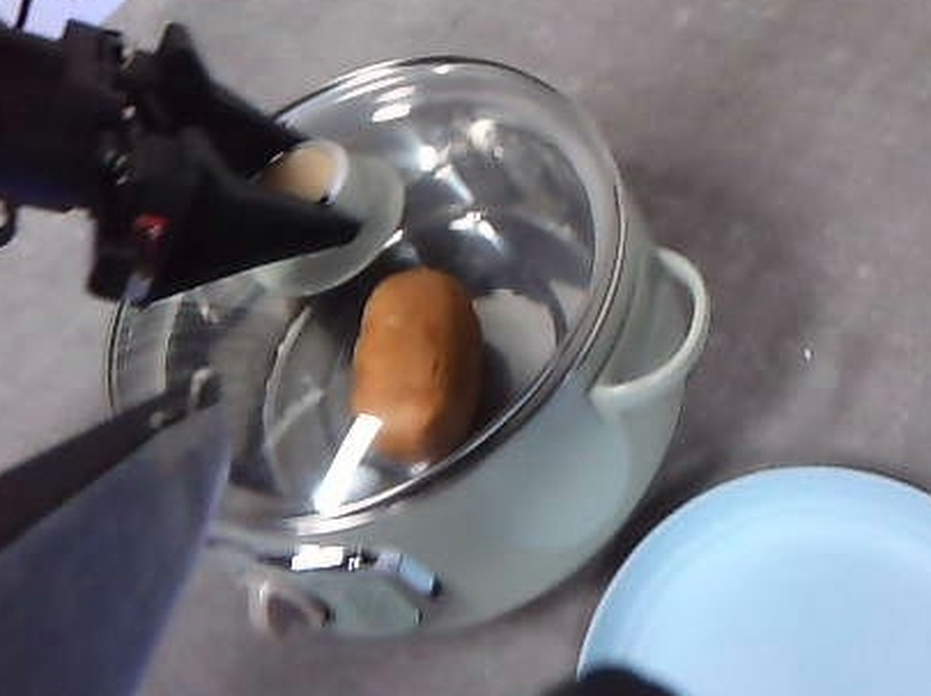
The gap from the gripper tips to the potato at (x=412, y=359) is around 34 cm.
